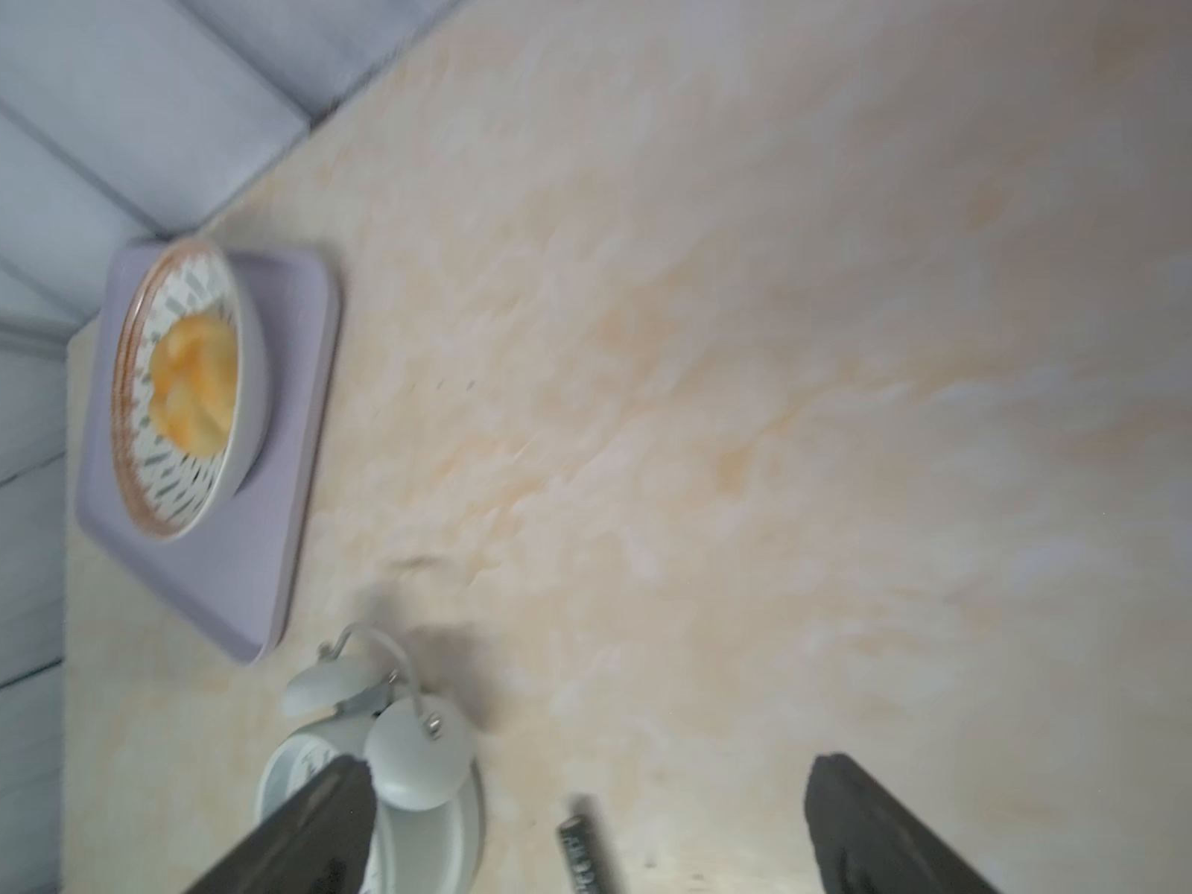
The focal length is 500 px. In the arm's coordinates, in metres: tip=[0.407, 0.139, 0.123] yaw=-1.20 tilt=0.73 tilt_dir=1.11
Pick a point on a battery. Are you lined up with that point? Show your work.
Battery: pixel (582, 848)
Spot straight below the gripper: (745, 629)
Error right in the picture ≈ -0.065 m
Error up in the picture ≈ -0.091 m
Picture right, in the arm's axes = (cos(yaw), sin(yaw)) = (cos(-1.20), sin(-1.20)) = (0.362, -0.932)
Picture up, in the arm's axes = (-sin(yaw), cos(yaw)) = (0.932, 0.362)
Move = error right × picture right + error up × picture up = -0.065 × (0.362, -0.932) + (-0.091) × (0.932, 0.362) = (-0.108, 0.028) m
New position = tip + move = (0.407, 0.139) + (-0.108, 0.028) = (0.299, 0.167) m
Distance to move = √((-0.108)² + 0.028²) = 0.112 m
Lined up (within 0.02 m)? 0.112 ≥ 0.02, so no
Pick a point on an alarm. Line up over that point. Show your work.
Alarm: pixel (416, 758)
Spot straight below the gripper: (745, 629)
Error right in the picture ≈ -0.128 m
Error up in the picture ≈ -0.058 m
Picture right, in the arm's axes = (cos(yaw), sin(yaw)) = (cos(-1.20), sin(-1.20)) = (0.362, -0.932)
Picture up, in the arm's axes = (-sin(yaw), cos(yaw)) = (0.932, 0.362)
Move = error right × picture right + error up × picture up = -0.128 × (0.362, -0.932) + (-0.058) × (0.932, 0.362) = (-0.100, 0.098) m
New position = tip + move = (0.407, 0.139) + (-0.100, 0.098) = (0.307, 0.237) m
Distance to move = √((-0.100)² + 0.098²) = 0.140 m
Already lined up (within 0.02 m)? 0.140 ≥ 0.02, so no
